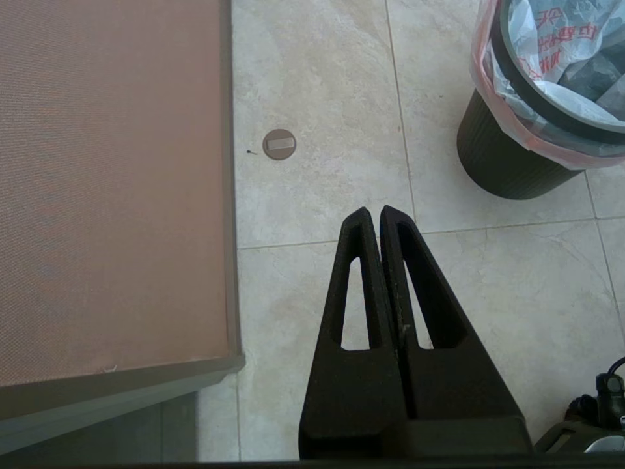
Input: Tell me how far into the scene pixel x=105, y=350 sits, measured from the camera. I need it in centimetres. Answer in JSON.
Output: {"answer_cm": 32.3}
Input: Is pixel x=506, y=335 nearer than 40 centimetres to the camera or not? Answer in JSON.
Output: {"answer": false}
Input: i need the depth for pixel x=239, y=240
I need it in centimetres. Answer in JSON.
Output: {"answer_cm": 71.5}
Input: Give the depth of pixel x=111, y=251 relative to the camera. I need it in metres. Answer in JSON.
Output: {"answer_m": 0.347}
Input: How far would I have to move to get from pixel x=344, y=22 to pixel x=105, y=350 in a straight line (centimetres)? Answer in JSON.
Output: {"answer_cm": 73.8}
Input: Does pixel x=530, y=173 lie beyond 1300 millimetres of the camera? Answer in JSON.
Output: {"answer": false}
